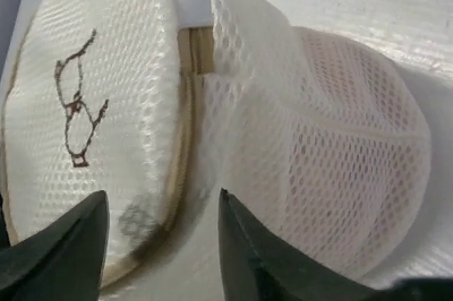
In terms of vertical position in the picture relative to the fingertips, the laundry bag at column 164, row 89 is further up.
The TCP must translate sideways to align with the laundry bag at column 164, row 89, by 0.1 cm right.
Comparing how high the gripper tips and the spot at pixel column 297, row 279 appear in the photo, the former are higher.
